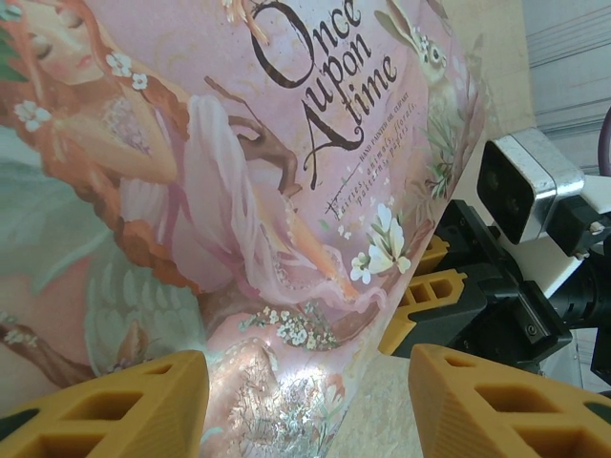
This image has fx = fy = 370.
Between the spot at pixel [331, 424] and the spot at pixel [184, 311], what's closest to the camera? the spot at pixel [184, 311]
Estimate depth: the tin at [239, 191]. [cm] 10.9 cm
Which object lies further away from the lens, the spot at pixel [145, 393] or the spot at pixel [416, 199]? the spot at pixel [416, 199]
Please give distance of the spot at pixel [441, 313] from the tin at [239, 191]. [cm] 12.4 cm
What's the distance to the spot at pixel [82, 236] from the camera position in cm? 8.1 cm
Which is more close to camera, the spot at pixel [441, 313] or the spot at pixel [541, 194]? the spot at pixel [541, 194]
